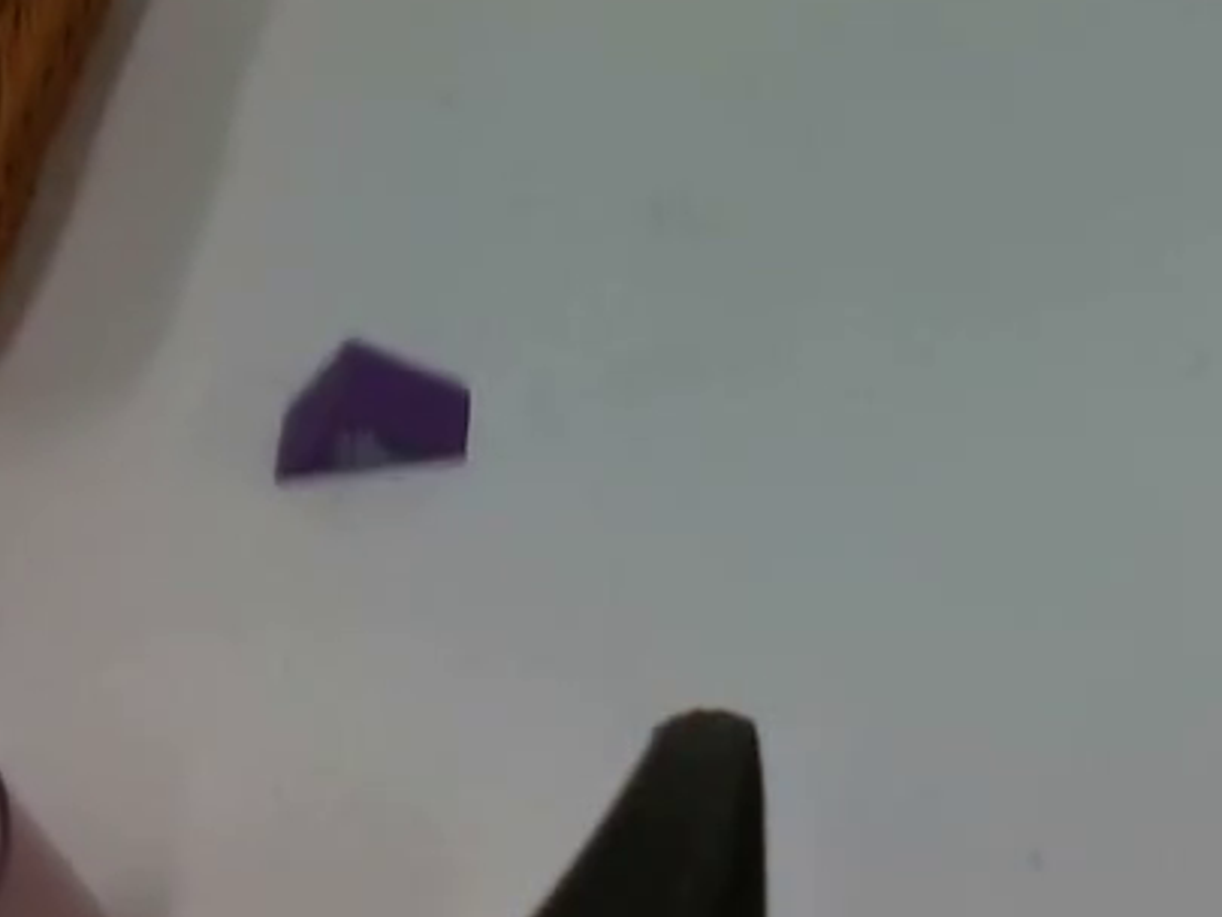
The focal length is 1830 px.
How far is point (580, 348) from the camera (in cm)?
58.4
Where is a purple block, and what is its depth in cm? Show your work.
Location: (372, 417)
Edges: (284, 414), (470, 393)
Apparent size = √((470 − 284)² + (414 − 393)²) = 187 px
Actual size ≈ 5.7 cm
Distance from the camera = focal length × actual size / apparent size = 1830 × 5.7 / 187 = 55.8 cm
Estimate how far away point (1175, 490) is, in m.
0.527
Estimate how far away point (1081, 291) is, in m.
0.581
